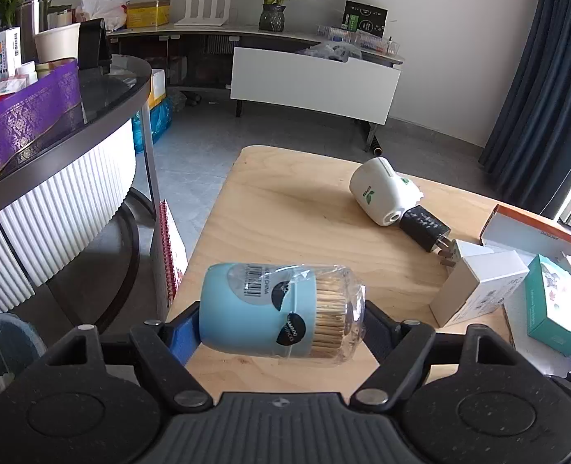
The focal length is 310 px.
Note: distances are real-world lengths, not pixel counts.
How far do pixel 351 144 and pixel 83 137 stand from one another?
1.141m

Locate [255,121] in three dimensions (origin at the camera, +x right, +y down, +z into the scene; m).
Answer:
(-0.132, -0.491, 1.289)

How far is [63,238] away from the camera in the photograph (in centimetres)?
33.2

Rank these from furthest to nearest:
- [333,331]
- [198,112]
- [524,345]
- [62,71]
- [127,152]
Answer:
1. [198,112]
2. [127,152]
3. [62,71]
4. [524,345]
5. [333,331]

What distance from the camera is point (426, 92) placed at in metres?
1.302

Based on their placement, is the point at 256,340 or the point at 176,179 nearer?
the point at 256,340

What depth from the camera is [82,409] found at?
0.046m

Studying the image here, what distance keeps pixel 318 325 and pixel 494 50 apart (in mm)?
1682

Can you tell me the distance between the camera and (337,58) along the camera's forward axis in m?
0.913

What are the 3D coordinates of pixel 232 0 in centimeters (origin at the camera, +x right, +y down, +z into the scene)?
(-23.1, -102.6, 105.6)

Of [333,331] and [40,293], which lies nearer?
[333,331]

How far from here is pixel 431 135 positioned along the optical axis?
145.1 cm

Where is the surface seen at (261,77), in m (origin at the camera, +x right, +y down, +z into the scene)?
(-0.081, -0.526, 0.950)

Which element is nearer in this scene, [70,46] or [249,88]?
[70,46]

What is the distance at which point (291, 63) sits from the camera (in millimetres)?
907

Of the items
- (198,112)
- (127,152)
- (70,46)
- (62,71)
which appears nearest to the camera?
(62,71)

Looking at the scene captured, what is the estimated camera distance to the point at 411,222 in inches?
10.81

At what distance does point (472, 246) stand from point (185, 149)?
1017 mm

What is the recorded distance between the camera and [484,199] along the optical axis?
0.371m

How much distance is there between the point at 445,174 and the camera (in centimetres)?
122.1

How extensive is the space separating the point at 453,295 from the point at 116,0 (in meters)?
1.524

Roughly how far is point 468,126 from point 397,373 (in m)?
1.738

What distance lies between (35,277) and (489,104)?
73.18 inches
